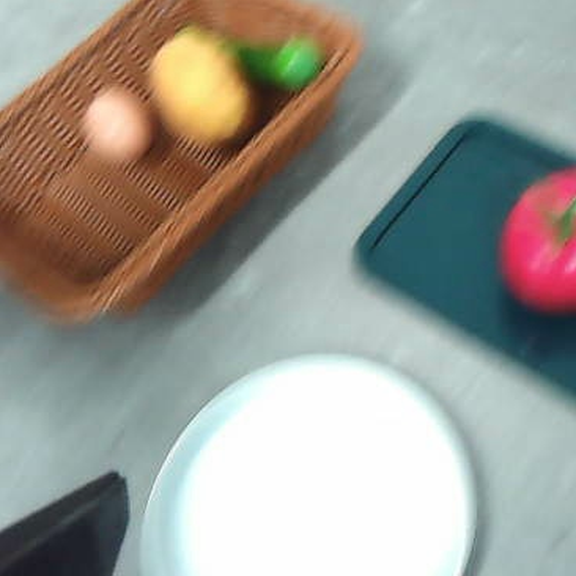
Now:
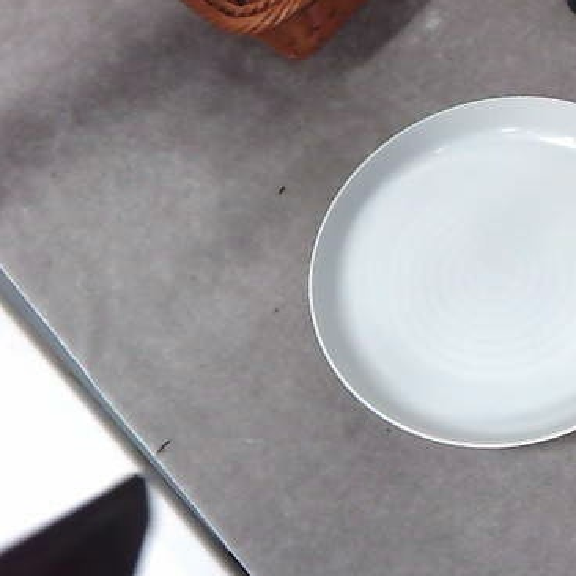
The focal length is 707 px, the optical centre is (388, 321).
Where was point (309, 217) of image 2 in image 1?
[143, 471]
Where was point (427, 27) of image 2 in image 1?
[244, 282]
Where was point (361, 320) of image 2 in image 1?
[195, 574]
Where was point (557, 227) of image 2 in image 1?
[360, 474]
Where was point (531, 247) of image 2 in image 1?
[340, 494]
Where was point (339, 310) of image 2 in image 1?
[174, 568]
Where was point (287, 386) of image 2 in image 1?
out of view
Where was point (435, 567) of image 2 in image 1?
out of view
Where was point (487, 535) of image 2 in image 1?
out of view
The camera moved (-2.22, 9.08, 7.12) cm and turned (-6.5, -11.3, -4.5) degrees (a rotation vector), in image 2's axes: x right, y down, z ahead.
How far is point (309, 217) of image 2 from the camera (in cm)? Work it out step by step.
Same point in image 1: (143, 471)
Lens distortion: small
With the camera's turn undone = (143, 471) rotated by (6.5, 11.3, 4.5) degrees = (286, 371)
Parallax in y = 371 - 217 = 154 px
Pixels from centre = 371 - 321 = 50 px
Depth = (focal length * move down - pixels from centre * move ahead) / parallax = (707 * 9.08 - 50 * 7.12) / 154 = (6419.56 - 356) / 154 = 6063.56 / 154 = 39.4 cm
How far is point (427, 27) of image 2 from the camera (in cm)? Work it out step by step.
Same point in image 1: (244, 282)
Lens distortion: small
With the camera's turn undone = (244, 282) rotated by (6.5, 11.3, 4.5) degrees = (391, 196)
Parallax in y = 196 - 27 = 169 px
Pixels from centre = 196 - 321 = -125 px
Depth = (focal length * move down - pixels from centre * move ahead) / parallax = (707 * 9.08 - (-125) * 7.12) / 169 = (6419.56 - (-890)) / 169 = 7309.56 / 169 = 43.3 cm
